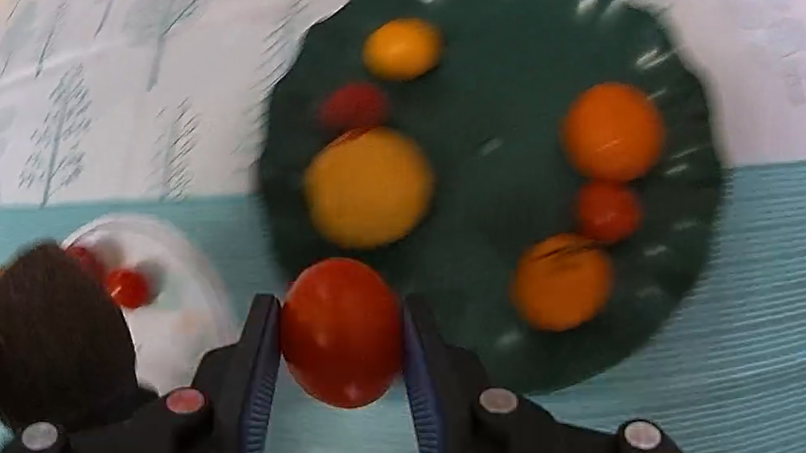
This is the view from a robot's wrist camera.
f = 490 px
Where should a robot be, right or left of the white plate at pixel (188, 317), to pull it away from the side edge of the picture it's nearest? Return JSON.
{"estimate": "right"}
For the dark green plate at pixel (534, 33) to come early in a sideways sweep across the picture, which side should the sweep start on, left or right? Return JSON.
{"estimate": "right"}
